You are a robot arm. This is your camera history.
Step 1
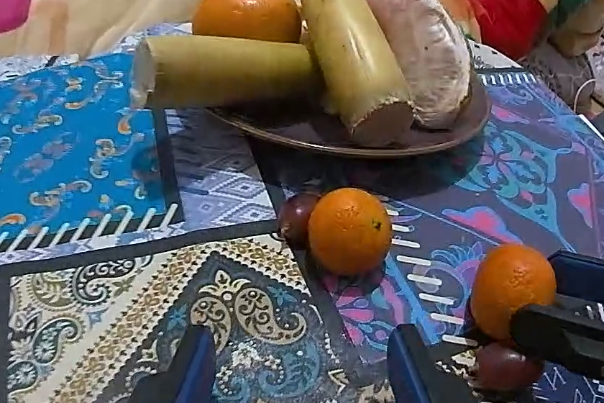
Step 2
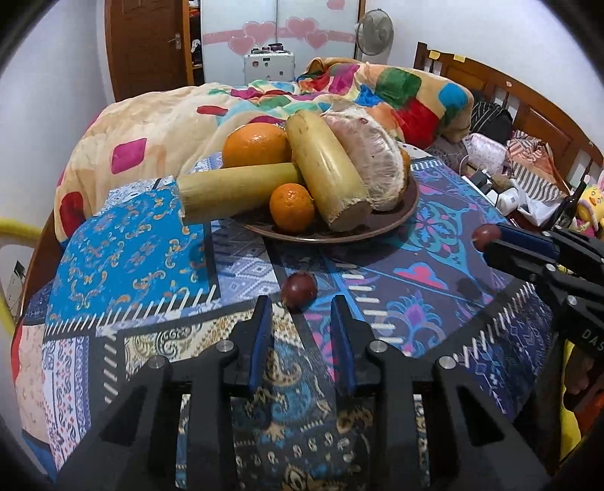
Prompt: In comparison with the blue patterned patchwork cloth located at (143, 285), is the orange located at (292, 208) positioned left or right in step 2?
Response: right

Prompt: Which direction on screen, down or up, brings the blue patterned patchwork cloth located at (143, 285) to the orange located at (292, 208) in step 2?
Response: up

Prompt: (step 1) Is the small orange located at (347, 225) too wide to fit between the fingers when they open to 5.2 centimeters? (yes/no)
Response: no

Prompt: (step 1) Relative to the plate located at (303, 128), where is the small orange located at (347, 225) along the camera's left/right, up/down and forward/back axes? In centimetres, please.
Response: 1.6 centimeters right, 5.1 centimeters down, 7.0 centimeters back

